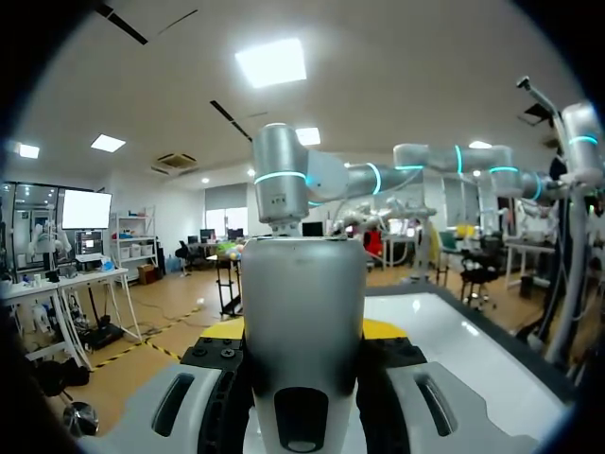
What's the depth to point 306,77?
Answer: 1656 millimeters
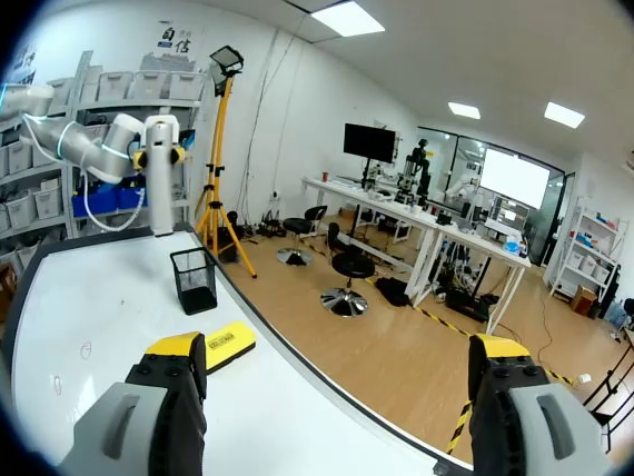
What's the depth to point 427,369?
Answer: 1179 millimeters
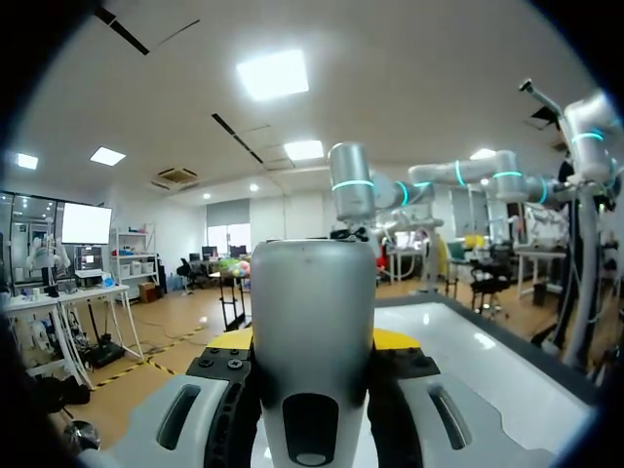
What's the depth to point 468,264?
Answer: 1794 millimeters
